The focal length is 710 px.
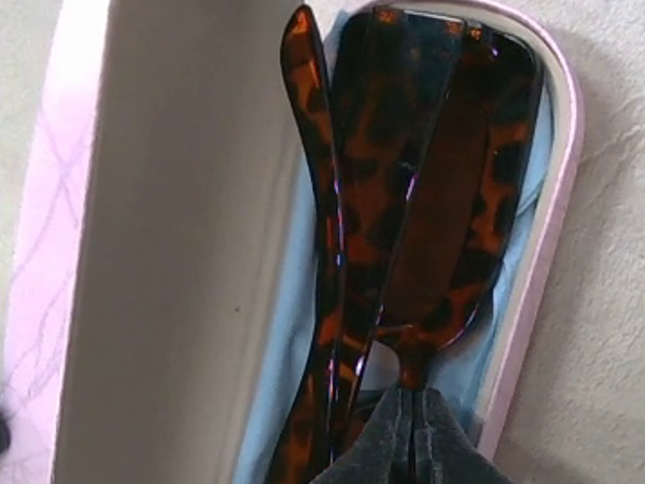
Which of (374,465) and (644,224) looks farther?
(644,224)

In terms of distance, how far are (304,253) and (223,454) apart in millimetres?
46

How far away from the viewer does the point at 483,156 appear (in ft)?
0.470

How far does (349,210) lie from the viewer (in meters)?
0.147

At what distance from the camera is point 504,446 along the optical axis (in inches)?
5.93

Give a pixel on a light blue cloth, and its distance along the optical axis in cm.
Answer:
(268, 405), 15.5 cm

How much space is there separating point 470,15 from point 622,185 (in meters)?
0.047

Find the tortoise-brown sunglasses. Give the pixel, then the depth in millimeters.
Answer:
(407,156), 144 millimeters

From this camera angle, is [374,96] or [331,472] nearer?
[331,472]

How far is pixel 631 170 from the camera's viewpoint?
13.5cm

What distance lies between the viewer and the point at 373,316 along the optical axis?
0.145 meters

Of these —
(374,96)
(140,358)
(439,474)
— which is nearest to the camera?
(439,474)

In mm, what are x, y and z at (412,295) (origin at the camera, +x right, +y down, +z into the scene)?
(19, 11, 148)

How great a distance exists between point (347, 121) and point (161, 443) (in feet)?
0.240

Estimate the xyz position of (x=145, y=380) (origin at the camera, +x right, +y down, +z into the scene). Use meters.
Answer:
(-0.031, 0.025, 0.129)

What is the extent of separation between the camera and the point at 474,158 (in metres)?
0.143

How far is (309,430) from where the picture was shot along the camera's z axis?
0.148 metres

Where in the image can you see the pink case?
(172,210)

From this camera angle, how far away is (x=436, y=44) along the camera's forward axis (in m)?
0.144
